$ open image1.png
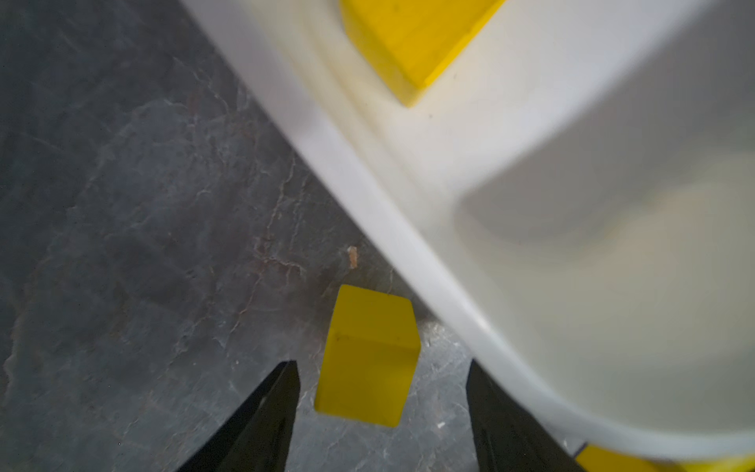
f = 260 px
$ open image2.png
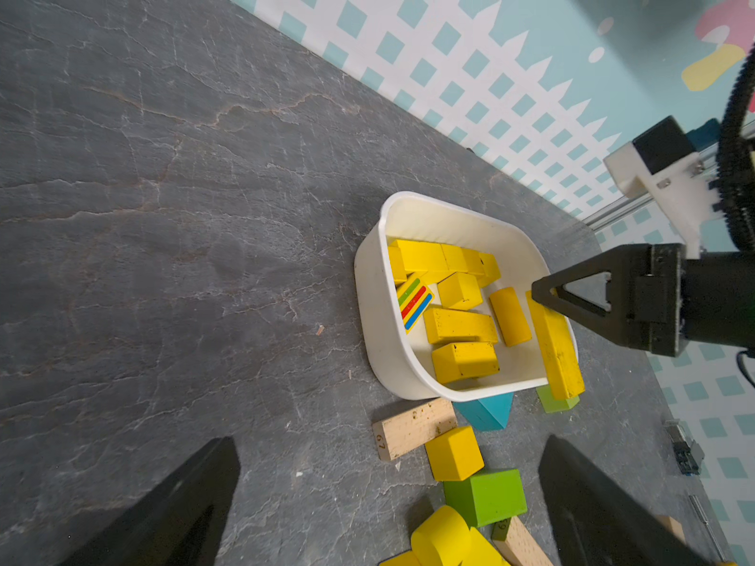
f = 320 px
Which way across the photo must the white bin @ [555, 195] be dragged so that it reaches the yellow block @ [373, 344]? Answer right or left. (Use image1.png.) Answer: Left
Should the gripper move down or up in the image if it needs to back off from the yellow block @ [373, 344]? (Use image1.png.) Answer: Down
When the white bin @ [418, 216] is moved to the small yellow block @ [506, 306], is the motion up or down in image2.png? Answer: Down
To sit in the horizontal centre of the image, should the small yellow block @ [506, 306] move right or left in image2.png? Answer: Left
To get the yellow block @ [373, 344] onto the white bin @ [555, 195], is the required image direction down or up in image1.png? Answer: Up
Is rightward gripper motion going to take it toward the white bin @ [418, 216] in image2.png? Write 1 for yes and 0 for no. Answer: 1
